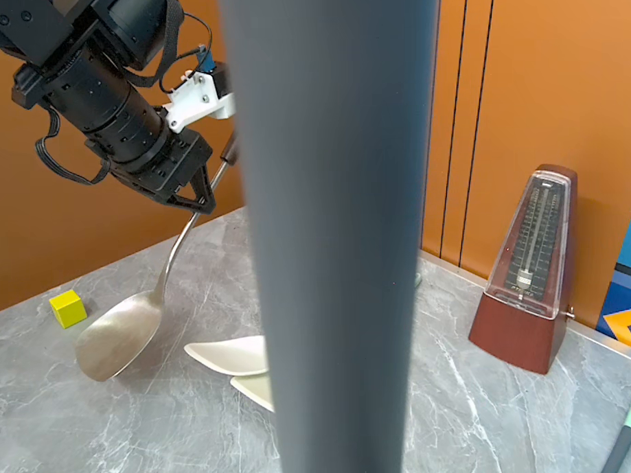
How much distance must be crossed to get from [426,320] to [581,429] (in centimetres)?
20.4

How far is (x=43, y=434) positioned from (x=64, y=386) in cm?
6.1

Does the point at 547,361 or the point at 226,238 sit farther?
the point at 226,238

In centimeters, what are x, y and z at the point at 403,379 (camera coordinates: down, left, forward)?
(1.8, -1.2, 6.0)

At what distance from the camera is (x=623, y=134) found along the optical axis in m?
0.48

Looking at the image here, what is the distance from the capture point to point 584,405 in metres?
0.46

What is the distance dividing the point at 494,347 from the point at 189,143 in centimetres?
38.7

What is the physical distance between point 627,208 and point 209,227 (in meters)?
0.62

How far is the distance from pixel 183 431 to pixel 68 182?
417 millimetres

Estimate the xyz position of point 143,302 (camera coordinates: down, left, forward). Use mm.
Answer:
(65, 179, 496)

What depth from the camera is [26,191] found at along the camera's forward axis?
2.193 feet

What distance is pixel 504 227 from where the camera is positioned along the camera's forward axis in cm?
63.1

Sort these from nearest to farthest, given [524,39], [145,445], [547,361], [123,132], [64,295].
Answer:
[123,132]
[145,445]
[547,361]
[524,39]
[64,295]

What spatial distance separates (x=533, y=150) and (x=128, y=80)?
0.46 m

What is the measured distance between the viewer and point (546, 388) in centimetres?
48.0

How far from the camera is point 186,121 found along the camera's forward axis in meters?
0.45

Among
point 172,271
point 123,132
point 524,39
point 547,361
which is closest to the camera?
point 123,132

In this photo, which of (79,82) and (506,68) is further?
(506,68)

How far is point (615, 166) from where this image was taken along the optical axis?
49.9 centimetres

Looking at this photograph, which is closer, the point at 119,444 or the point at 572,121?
the point at 119,444

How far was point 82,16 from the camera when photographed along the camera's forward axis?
357 mm

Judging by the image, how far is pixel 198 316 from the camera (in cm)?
61.0

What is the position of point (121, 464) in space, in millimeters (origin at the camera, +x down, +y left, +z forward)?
(196, 177, 436)
